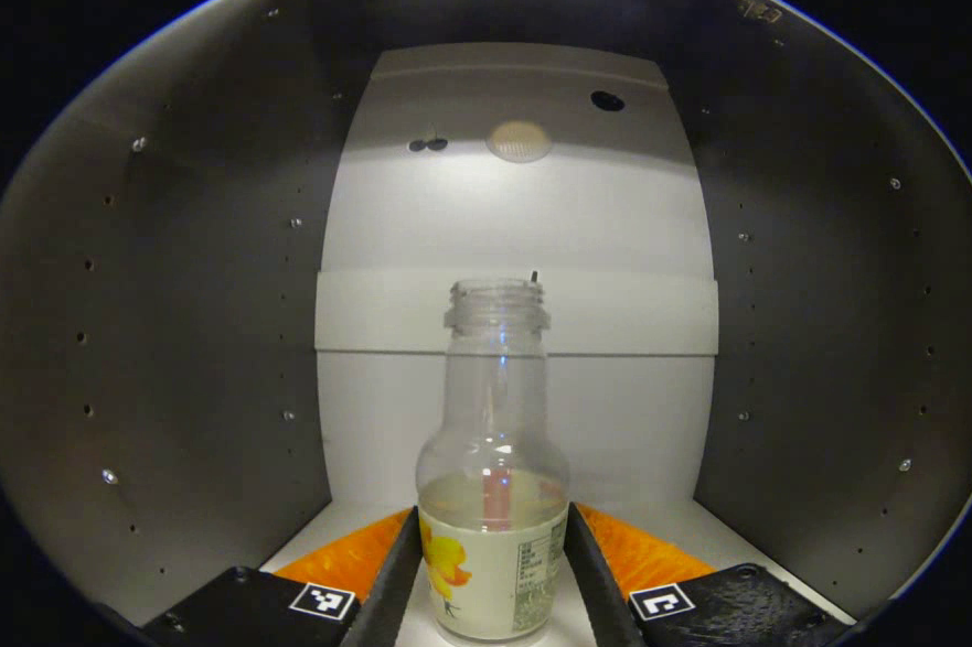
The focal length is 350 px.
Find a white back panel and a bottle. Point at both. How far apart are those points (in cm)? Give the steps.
White back panel: at (519, 219), depth ≈ 25.0 cm
Bottle: at (492, 506), depth ≈ 10.1 cm
Gap across the image ≈ 17.2 cm
Depth gap = 25.0 - 10.1 = 14.9 cm
Distance = sqrt(gap across the image^2 + depth gap^2) = sqrt(17.2^2 + 14.9^2) = 22.8 cm
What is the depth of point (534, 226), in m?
0.250
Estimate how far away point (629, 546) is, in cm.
10.0
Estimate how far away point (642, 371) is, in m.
0.250
